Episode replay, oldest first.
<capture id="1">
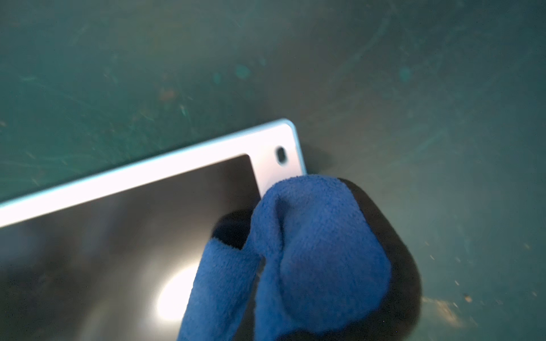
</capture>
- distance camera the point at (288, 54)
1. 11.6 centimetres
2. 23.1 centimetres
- 1.
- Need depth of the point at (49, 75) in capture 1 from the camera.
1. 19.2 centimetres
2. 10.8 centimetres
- 2.
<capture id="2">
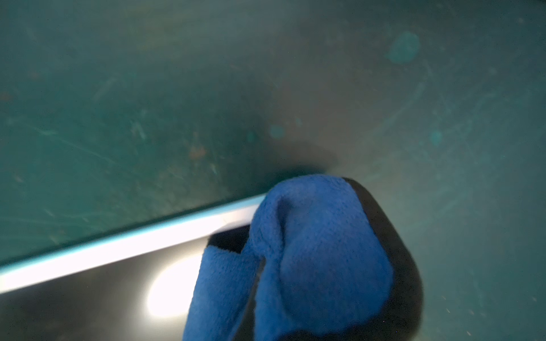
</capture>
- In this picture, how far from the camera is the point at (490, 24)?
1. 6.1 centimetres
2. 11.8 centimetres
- 2.
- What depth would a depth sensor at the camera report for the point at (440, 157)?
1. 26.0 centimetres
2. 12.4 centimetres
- 2.
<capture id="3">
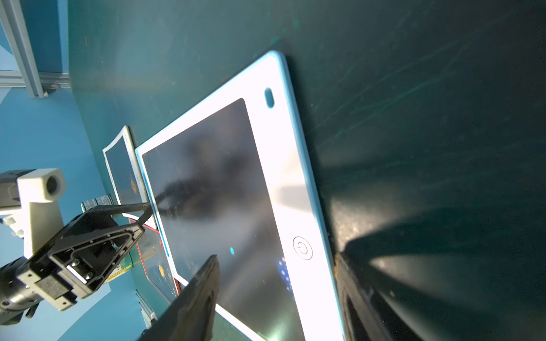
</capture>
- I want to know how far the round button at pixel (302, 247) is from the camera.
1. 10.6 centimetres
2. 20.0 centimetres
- 1.
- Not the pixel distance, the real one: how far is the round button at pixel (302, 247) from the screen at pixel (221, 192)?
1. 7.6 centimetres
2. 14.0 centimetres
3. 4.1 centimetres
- 1.
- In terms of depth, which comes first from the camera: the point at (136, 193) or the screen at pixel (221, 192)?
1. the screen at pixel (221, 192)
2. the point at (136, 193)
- 1.
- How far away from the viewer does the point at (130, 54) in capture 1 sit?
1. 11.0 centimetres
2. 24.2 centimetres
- 1.
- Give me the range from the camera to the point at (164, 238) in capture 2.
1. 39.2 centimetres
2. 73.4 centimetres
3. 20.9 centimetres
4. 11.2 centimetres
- 4.
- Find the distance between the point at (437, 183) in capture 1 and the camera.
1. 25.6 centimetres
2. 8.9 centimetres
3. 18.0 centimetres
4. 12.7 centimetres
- 4.
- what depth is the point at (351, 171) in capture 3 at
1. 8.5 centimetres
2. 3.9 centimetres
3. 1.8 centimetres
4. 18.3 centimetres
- 1.
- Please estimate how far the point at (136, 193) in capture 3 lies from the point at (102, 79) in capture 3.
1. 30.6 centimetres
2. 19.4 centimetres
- 2.
